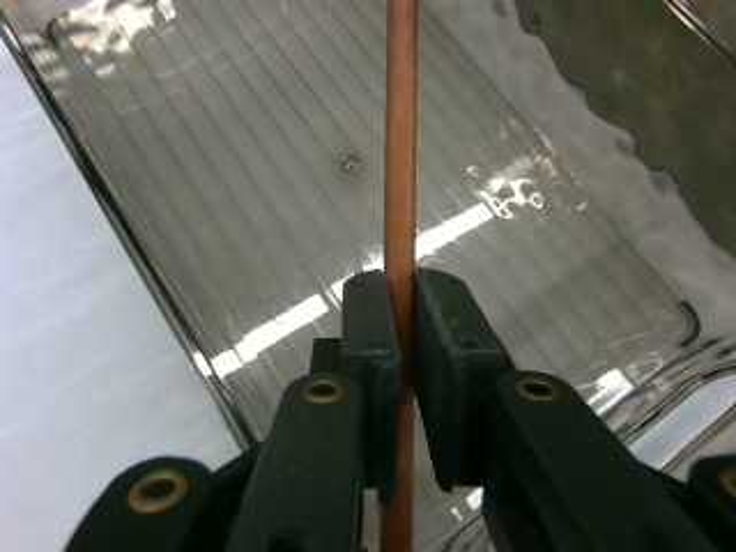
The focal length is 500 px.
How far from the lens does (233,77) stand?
20.7cm

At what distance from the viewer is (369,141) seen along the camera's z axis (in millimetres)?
202

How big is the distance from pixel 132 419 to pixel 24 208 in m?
0.092

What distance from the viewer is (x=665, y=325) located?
0.611 ft

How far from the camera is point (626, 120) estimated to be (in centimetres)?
16.7

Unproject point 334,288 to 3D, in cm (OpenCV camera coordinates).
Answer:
(-1.2, 0.5, 18.1)

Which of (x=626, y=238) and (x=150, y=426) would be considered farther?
(x=626, y=238)

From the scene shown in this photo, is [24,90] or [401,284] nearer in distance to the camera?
[401,284]

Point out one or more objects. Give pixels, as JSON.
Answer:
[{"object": "chopstick", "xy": [401, 148]}]

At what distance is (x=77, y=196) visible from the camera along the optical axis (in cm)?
18.7

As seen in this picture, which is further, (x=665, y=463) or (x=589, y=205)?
(x=589, y=205)

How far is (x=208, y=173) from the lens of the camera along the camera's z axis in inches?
7.56

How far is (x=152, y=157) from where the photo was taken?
0.193 meters

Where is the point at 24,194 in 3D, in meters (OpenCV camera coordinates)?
(-0.131, -0.031, 0.186)

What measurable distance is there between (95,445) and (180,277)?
2.42 inches

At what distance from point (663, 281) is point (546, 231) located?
0.048 meters

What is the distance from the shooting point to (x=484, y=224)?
0.634 ft

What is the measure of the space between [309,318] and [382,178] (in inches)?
2.47
